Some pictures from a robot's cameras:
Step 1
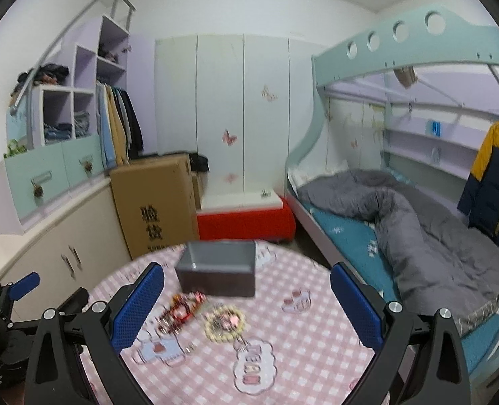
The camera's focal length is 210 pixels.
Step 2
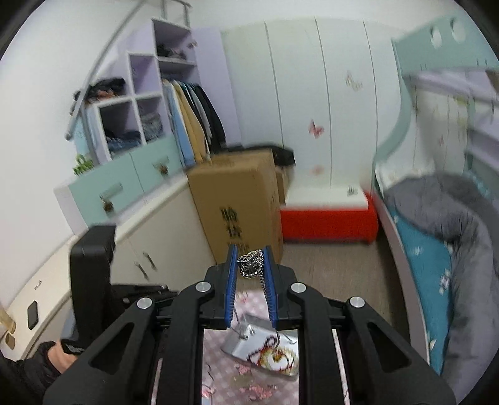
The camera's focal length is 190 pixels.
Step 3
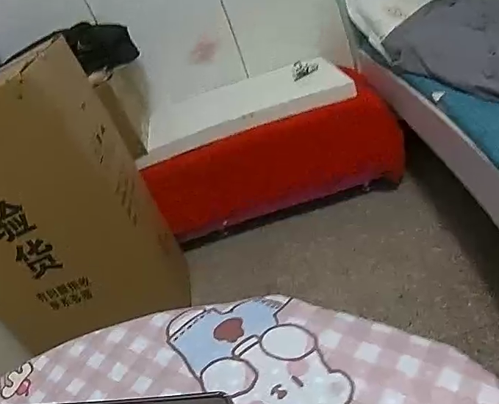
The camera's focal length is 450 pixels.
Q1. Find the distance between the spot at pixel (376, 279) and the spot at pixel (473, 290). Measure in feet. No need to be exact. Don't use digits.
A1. One foot

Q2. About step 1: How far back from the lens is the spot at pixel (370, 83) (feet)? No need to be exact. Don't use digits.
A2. Four feet

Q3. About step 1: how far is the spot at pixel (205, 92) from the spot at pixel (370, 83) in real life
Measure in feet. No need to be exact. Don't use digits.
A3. Four feet

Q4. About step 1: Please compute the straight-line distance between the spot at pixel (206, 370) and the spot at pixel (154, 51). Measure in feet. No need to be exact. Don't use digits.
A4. Seven feet

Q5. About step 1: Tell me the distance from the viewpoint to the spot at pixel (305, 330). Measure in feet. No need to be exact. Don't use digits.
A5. One foot

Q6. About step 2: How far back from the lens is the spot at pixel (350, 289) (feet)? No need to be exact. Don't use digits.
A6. Three feet

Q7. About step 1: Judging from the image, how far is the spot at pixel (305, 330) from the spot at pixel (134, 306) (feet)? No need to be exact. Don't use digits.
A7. One foot

